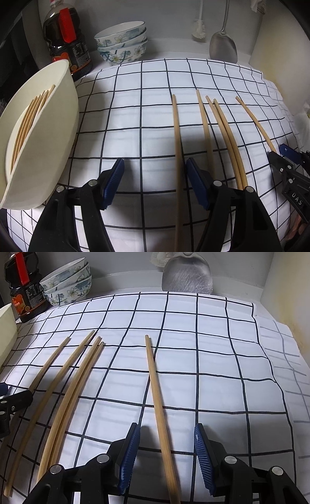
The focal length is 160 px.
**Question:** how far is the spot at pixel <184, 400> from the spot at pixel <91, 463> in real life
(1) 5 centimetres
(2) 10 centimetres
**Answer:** 2

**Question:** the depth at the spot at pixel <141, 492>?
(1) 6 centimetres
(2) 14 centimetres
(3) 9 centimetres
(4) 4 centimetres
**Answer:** 3

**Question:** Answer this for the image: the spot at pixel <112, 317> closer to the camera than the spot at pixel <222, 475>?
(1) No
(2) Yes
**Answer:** 1

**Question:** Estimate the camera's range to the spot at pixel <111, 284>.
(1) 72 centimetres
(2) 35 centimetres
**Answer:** 2

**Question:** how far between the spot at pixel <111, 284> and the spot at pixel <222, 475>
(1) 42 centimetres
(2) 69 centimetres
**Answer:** 1

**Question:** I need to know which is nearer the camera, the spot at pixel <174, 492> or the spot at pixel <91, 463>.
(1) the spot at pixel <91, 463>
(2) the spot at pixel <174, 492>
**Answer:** 1

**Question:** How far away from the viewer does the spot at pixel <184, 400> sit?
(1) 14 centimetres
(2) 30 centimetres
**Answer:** 1

